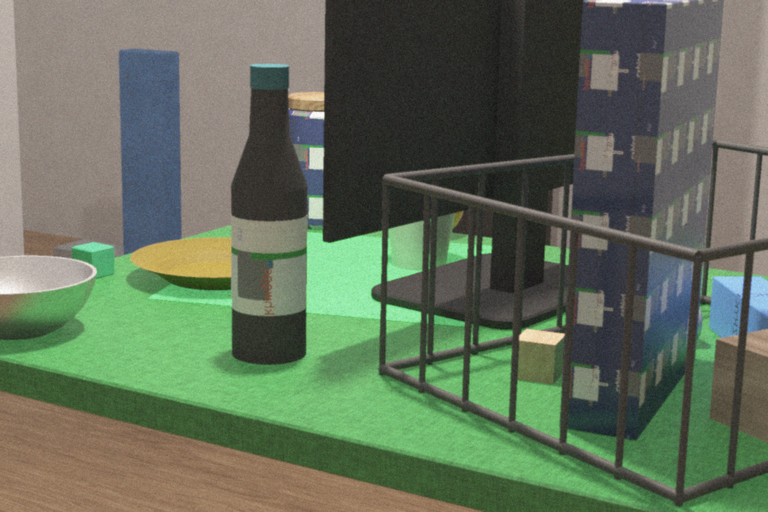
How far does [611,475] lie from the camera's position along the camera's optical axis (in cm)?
82.6

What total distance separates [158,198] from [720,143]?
2.05 meters

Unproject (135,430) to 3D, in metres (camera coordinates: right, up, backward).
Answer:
(-0.558, -0.392, -2.939)

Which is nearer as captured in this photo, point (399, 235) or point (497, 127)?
point (497, 127)

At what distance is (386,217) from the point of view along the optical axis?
3.217 ft

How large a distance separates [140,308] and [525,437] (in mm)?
436

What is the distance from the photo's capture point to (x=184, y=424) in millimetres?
949

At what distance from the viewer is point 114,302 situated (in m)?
1.20

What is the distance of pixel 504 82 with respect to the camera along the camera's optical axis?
3.885 feet

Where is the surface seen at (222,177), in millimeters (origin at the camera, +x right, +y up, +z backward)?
(-553, 269, -4467)

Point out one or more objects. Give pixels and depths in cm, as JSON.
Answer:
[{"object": "cube", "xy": [541, 356], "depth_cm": 99.6}, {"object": "box", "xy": [641, 194], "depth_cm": 84.9}]

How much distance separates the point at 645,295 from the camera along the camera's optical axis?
862 millimetres

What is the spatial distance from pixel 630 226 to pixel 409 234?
1.603ft

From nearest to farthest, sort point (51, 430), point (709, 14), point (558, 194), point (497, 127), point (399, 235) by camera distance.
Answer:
point (709, 14), point (497, 127), point (399, 235), point (51, 430), point (558, 194)

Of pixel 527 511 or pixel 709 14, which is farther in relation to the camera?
pixel 709 14

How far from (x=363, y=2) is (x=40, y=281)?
385 millimetres

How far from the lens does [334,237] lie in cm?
104.2

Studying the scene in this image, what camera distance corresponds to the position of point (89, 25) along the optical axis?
461.3 centimetres
